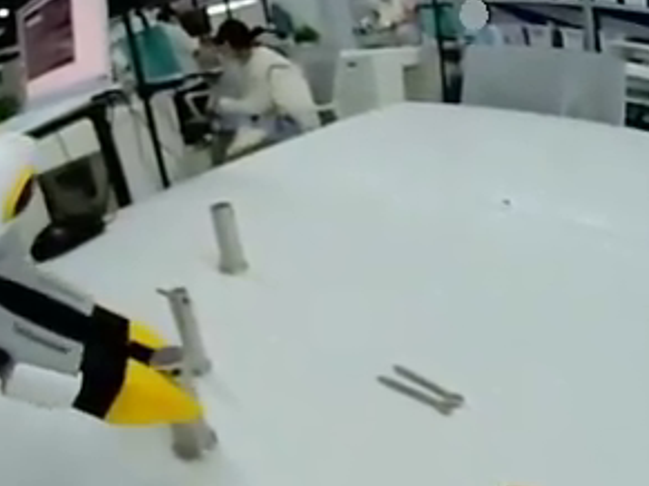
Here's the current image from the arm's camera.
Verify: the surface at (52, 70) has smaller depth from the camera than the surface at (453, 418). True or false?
false
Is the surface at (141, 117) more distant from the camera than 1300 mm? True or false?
true
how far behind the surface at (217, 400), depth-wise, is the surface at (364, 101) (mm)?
around 2954 mm
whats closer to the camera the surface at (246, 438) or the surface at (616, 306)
the surface at (246, 438)
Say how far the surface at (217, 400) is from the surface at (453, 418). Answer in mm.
around 146 mm
